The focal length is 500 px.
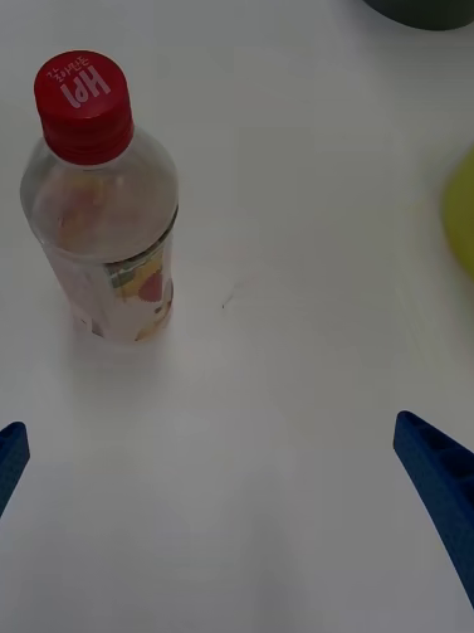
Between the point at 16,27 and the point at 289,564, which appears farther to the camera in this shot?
the point at 16,27

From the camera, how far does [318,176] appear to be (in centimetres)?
40.0

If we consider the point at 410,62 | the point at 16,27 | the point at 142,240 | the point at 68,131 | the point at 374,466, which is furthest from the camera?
the point at 410,62

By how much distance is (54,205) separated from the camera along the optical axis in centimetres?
18.2

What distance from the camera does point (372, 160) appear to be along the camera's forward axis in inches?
16.32

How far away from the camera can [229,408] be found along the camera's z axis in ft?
1.074

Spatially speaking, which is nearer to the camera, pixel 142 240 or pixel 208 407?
pixel 142 240

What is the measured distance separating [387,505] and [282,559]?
0.255 ft

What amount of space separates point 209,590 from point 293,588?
5.1 centimetres

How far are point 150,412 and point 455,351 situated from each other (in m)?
0.226

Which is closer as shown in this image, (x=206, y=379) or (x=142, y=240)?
(x=142, y=240)

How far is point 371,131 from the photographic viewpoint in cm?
42.4

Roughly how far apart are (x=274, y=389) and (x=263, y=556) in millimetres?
102

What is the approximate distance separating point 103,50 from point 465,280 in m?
0.350

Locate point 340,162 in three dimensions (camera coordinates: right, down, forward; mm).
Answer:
(85, -127, 408)

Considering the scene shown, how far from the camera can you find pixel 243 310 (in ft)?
1.151

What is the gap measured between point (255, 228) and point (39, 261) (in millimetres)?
159

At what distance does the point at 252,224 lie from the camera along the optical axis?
37.4 centimetres

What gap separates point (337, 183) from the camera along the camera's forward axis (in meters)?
0.401

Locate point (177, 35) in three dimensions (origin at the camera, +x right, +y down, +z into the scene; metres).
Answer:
(-0.052, -0.247, 0.420)

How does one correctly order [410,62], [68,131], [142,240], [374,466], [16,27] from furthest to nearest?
[410,62] → [16,27] → [374,466] → [142,240] → [68,131]

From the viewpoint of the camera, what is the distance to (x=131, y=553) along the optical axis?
289 millimetres

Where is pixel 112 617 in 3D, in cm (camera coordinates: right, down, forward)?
(-6.9, 16.7, 27.7)
